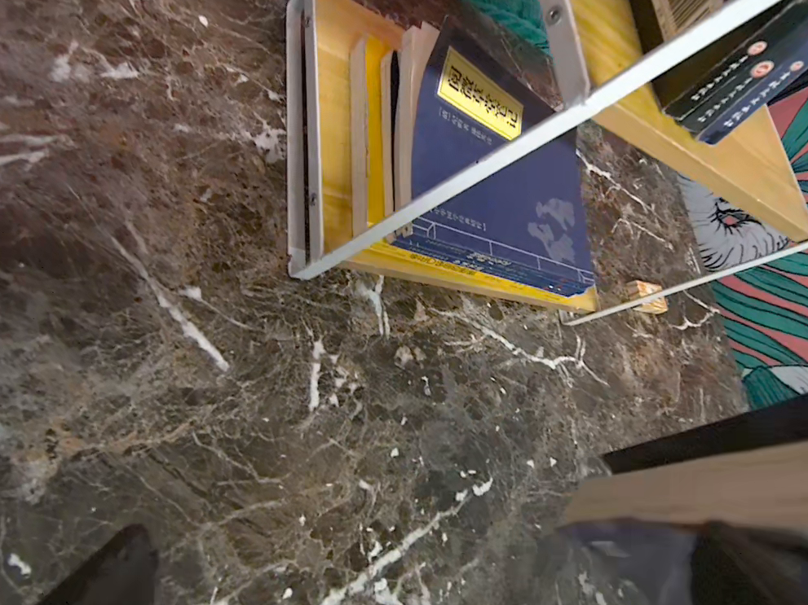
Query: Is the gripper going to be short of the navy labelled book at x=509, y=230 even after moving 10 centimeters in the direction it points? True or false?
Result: True.
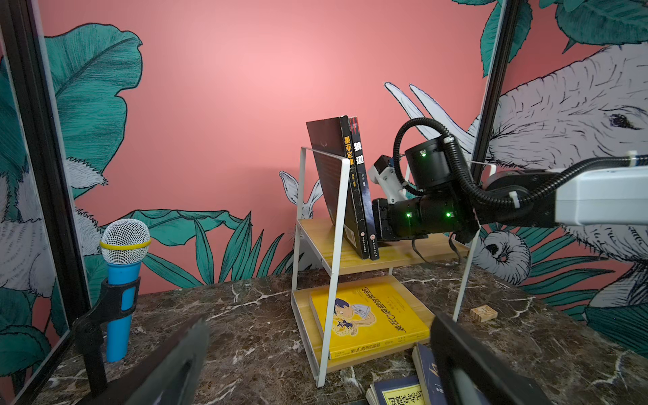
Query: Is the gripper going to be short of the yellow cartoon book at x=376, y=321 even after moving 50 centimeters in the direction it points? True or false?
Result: False.
